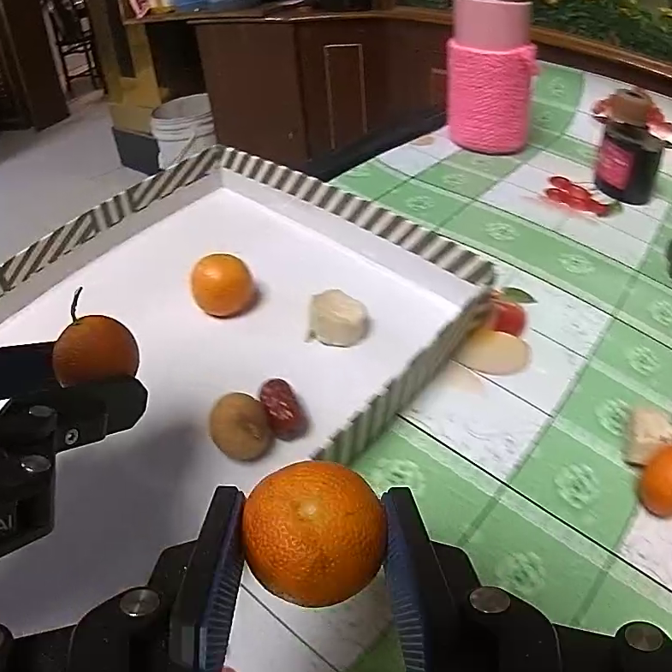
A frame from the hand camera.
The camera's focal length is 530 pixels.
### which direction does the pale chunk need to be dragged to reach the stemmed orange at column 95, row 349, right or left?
left

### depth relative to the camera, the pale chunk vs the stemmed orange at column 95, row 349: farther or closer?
farther

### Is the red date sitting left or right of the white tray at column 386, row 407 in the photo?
left

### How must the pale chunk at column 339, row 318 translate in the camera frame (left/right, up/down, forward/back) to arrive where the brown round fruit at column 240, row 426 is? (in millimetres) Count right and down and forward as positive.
-43, 49, -46

